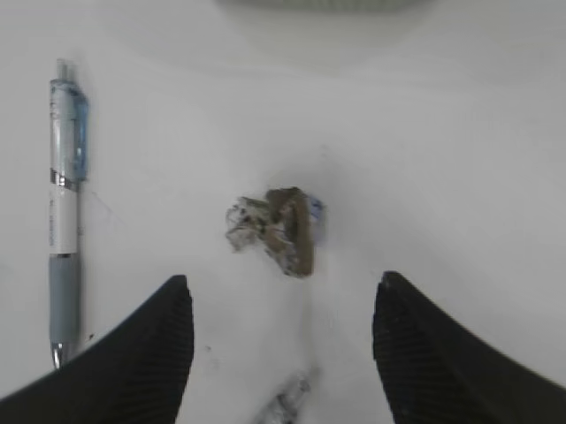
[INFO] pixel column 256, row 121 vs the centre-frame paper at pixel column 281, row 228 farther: pixel column 256, row 121
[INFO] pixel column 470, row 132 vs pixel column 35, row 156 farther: pixel column 35, row 156
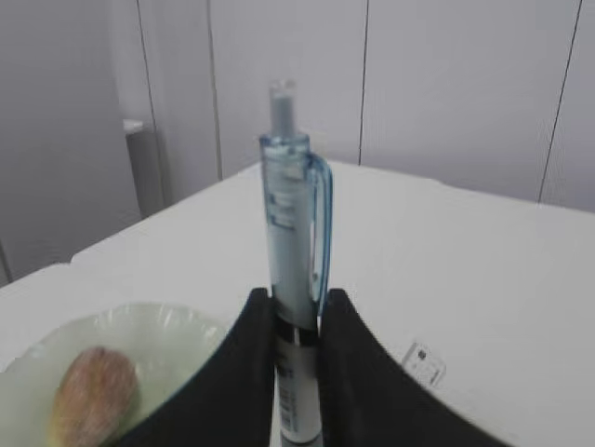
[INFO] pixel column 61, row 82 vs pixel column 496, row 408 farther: pixel column 61, row 82
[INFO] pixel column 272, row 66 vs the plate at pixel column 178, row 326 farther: pixel column 272, row 66
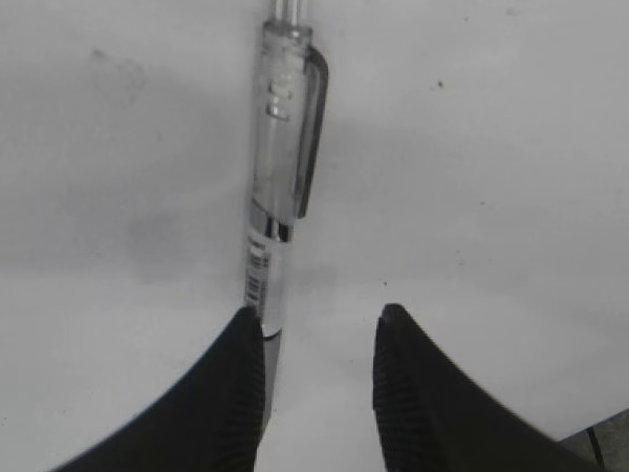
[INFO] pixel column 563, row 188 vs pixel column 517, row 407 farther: pixel column 517, row 407
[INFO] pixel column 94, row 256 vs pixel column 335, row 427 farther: pixel column 335, row 427
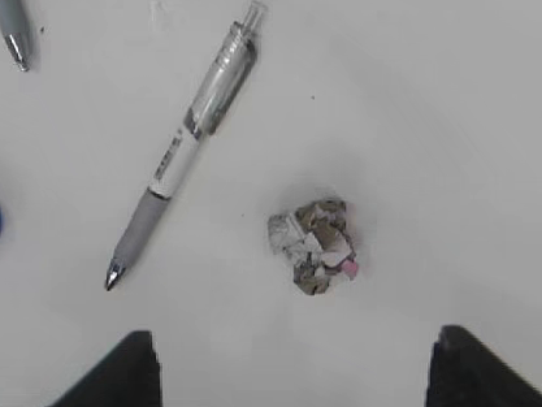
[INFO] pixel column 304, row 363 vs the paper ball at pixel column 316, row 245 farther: pixel column 304, row 363
